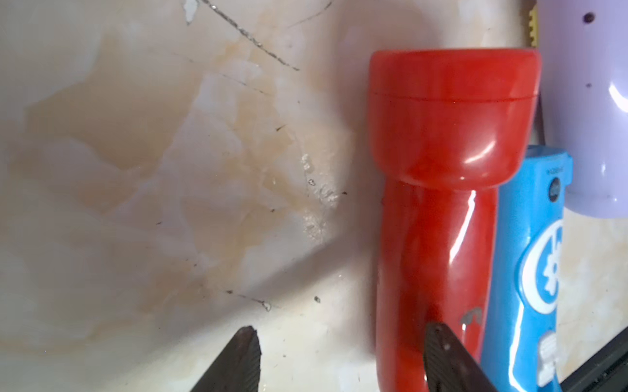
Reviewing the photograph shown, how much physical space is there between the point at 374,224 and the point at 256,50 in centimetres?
7.1

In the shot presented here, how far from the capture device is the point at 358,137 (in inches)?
4.39

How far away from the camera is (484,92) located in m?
0.072

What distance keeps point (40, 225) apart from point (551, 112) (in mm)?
167

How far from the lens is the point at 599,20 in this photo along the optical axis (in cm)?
9.2

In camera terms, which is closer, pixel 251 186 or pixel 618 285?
pixel 251 186

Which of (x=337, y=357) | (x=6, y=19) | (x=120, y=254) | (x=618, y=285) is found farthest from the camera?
(x=618, y=285)

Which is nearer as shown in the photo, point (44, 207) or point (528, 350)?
point (44, 207)

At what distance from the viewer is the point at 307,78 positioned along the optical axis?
0.330ft

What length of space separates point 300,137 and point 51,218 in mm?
70

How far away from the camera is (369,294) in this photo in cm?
13.3

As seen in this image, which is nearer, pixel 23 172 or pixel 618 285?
pixel 23 172

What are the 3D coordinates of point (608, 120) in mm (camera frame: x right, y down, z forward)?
(102, -24, 103)

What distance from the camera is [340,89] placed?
0.105 metres

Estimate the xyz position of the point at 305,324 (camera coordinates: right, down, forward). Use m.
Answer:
(-0.002, 0.045, 0.128)

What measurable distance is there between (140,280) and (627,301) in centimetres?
27.0

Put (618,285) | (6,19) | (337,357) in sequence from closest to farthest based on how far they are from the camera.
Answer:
(6,19), (337,357), (618,285)

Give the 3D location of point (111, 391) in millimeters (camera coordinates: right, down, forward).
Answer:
(-62, 56, 113)

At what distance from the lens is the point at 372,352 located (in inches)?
5.60

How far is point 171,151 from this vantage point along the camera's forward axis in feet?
0.315

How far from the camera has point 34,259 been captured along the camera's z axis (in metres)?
0.095

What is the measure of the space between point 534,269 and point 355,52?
9.1cm

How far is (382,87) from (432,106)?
1.5 centimetres
